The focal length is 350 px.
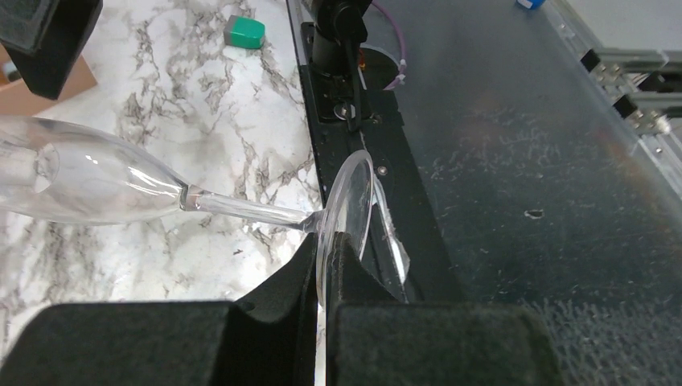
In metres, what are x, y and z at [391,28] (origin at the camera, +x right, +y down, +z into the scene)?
(0.078, -0.282, 0.579)

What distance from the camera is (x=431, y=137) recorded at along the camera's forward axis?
0.47 metres

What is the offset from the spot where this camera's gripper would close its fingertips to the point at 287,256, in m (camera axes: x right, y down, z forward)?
(-0.050, 0.041, 0.203)

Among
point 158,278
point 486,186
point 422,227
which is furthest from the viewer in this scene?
point 486,186

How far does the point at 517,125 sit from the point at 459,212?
0.649 feet

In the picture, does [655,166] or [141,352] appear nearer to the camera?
[141,352]

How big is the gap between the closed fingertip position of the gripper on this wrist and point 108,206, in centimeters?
10.6

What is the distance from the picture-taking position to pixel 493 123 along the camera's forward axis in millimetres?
502

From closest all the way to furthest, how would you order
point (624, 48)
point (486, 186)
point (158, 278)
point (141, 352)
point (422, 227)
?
point (141, 352)
point (158, 278)
point (422, 227)
point (486, 186)
point (624, 48)

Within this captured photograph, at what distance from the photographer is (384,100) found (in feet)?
1.60

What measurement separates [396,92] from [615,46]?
522 millimetres

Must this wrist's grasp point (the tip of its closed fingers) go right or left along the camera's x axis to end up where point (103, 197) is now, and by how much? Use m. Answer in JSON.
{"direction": "left", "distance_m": 0.106}

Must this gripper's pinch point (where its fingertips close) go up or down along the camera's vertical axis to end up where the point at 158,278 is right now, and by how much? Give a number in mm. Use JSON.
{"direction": "down", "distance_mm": 56}

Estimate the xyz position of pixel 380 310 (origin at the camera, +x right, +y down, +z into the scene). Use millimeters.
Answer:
(3, 11, 33)

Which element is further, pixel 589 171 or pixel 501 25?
pixel 501 25

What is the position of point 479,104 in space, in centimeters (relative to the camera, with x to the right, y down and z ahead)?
(20.3, -13.9, 51.9)

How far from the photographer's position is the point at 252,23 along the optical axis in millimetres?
495

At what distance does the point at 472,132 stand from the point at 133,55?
1.532ft

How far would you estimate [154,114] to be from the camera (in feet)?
1.35

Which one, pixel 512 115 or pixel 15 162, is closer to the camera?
pixel 15 162

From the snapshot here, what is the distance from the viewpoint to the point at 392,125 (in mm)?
464

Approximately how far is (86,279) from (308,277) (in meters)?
0.31

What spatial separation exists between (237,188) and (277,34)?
27.7 cm

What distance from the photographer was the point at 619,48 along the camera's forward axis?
62.6 centimetres

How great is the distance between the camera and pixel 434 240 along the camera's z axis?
387mm

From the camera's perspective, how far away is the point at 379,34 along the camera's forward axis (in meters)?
0.56

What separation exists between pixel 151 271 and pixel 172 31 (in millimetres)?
353
